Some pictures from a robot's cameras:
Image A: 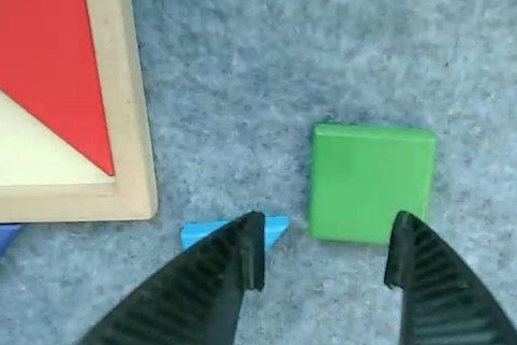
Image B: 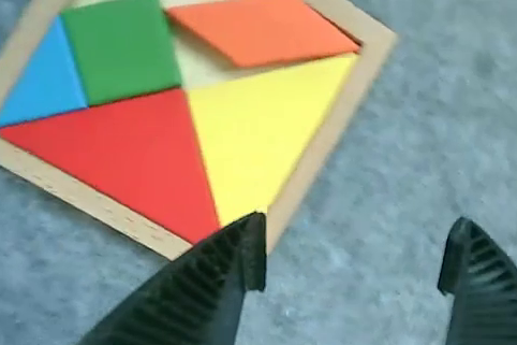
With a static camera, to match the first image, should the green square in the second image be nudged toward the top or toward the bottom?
Toward the bottom.
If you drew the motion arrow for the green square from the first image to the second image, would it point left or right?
Left.
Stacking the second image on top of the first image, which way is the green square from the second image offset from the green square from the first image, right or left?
Left.
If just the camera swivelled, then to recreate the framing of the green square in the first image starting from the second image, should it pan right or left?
Left.
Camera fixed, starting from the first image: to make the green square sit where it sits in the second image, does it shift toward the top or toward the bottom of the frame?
Toward the top.
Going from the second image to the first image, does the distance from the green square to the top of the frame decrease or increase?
Increase.
